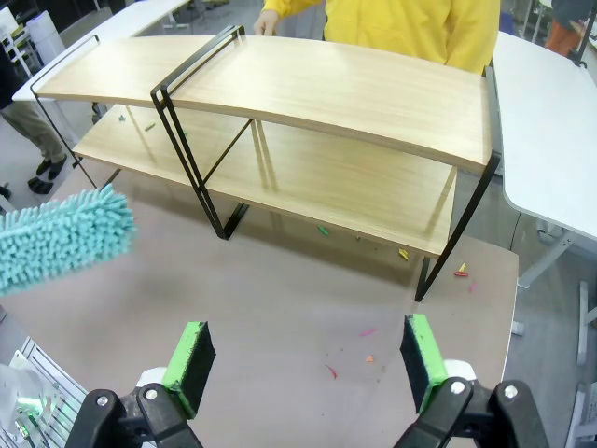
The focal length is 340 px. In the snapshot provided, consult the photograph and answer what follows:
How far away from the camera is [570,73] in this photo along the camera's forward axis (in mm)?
1026

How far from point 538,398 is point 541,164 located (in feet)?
3.56

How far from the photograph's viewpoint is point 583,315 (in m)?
1.24

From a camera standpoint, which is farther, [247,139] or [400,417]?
[247,139]

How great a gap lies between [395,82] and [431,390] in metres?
0.38

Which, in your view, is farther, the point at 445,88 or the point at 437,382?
the point at 445,88

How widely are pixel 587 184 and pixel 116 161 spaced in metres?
1.19

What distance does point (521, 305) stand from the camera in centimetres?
136.1

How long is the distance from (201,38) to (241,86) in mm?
206

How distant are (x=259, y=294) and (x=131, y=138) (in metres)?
0.43

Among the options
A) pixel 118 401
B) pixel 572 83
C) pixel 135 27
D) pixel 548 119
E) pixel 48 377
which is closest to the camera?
pixel 118 401

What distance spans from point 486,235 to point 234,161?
1485 mm

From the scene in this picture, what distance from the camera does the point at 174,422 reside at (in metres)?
0.08

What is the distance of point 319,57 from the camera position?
1.401 ft

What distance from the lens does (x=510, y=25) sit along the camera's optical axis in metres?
1.71

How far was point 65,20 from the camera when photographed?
11.459 ft

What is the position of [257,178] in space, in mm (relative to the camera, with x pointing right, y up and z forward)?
(-68, 86, 551)

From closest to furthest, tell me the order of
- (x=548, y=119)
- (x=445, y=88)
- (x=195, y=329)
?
(x=195, y=329), (x=445, y=88), (x=548, y=119)

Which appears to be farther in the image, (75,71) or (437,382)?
(75,71)

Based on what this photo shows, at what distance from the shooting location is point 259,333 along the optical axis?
572 millimetres

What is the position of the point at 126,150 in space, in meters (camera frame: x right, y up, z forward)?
(-0.362, 0.167, 0.631)

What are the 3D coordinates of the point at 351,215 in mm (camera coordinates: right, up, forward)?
(77, 23, 496)

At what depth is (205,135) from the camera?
0.63 meters
